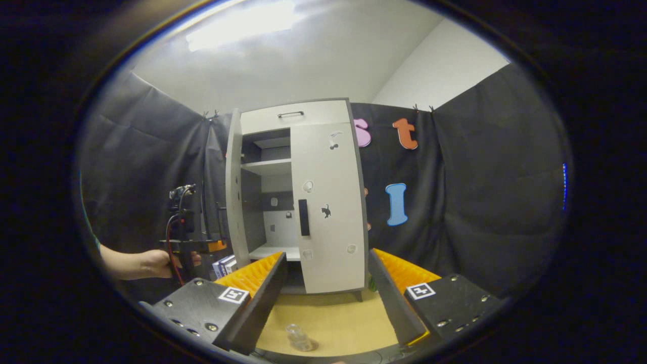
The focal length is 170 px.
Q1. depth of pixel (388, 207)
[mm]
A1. 1041 mm

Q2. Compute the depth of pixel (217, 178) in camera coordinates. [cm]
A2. 94.1 cm

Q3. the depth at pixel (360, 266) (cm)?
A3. 60.3 cm

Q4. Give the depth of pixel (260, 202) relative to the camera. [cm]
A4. 93.1 cm

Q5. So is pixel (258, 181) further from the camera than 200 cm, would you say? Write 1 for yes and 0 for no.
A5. 0

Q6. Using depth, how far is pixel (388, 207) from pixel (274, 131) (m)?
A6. 0.882 m

